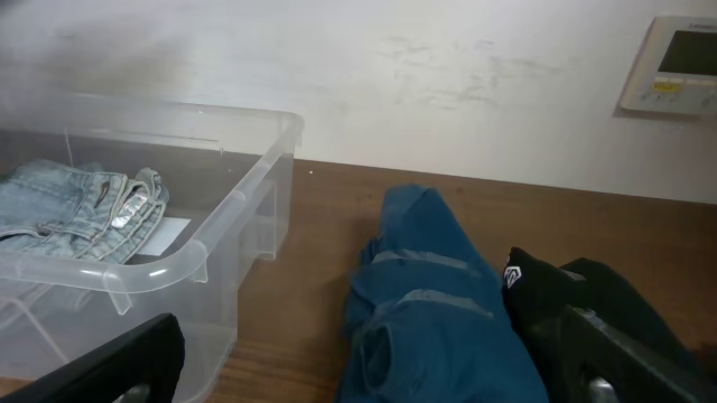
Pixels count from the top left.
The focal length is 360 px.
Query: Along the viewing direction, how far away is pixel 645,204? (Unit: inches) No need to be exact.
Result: Approx. 23 inches
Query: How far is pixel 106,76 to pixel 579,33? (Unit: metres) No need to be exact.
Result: Approx. 0.74 metres
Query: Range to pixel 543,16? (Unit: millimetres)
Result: Approx. 501 millimetres
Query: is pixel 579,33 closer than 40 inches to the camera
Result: Yes
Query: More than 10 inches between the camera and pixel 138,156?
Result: Yes
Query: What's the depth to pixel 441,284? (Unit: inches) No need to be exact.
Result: Approx. 11 inches
